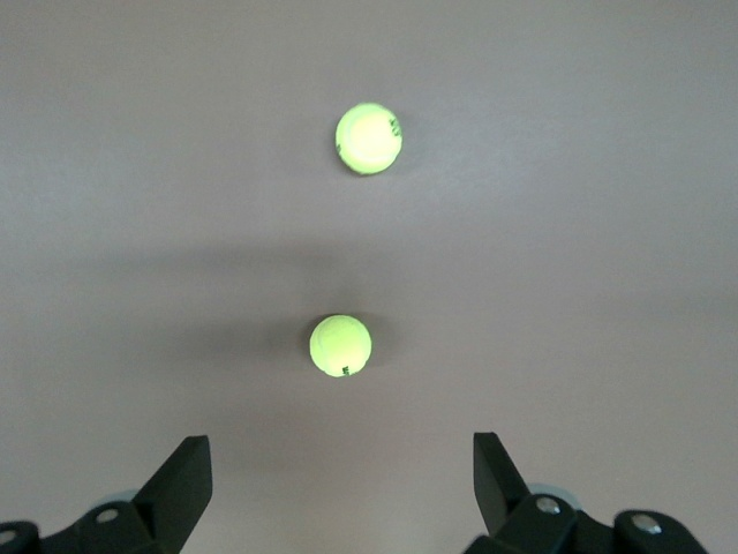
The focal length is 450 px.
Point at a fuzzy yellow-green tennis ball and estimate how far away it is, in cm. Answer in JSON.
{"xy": [339, 339], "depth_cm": 47.5}
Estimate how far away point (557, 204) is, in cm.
50.5
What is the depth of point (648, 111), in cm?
48.6
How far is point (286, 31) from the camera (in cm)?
46.8
